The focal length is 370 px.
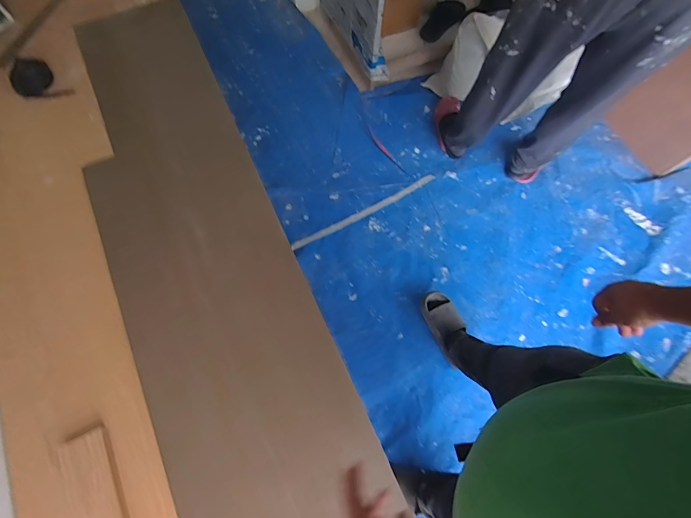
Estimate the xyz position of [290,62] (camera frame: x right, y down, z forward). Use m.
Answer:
(-0.258, -0.929, 1.736)

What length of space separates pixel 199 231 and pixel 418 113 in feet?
3.975

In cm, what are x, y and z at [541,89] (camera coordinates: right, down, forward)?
(73.3, -63.2, 137.4)

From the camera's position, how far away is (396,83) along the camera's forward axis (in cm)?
168.5

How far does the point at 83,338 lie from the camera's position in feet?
2.296

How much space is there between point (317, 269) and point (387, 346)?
1.261 ft

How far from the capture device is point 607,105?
1.066 meters

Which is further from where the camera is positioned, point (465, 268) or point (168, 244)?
point (465, 268)

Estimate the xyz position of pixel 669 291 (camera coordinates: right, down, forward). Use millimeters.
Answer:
(437, 43, 495)

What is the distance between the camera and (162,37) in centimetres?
90.3

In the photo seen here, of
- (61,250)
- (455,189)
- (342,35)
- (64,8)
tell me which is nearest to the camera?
(61,250)

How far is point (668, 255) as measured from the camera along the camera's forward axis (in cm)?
137.9

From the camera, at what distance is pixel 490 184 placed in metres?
1.506

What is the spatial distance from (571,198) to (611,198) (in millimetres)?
146

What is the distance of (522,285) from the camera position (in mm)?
1351

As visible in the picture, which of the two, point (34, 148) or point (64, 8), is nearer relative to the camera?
point (34, 148)

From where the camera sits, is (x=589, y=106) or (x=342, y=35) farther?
(x=342, y=35)

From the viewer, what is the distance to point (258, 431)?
66.1 cm

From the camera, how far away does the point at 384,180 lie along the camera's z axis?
1521 mm

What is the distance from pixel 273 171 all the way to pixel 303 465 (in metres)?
1.160

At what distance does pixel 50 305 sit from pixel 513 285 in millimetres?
1356

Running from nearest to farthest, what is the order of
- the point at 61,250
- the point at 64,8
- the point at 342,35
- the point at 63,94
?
the point at 61,250 < the point at 63,94 < the point at 64,8 < the point at 342,35

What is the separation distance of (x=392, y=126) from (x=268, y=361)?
1240 millimetres
